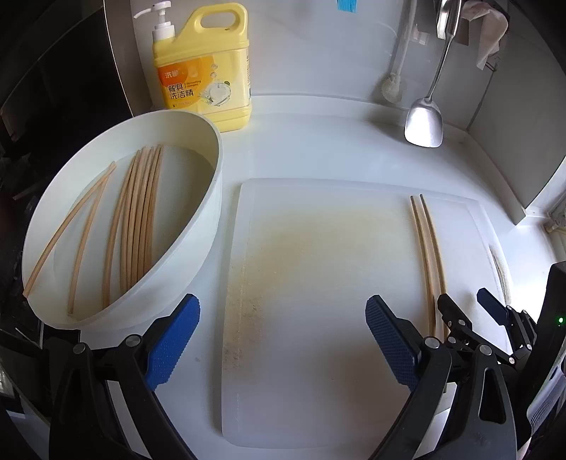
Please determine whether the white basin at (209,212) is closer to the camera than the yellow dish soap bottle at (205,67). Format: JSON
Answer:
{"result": true}
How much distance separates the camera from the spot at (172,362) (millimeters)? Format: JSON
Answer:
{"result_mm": 71}
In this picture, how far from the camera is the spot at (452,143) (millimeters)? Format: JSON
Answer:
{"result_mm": 378}
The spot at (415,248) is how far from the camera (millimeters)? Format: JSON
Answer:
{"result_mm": 204}
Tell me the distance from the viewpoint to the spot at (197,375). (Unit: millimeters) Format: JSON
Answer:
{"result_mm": 145}
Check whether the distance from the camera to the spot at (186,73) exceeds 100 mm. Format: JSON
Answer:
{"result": true}
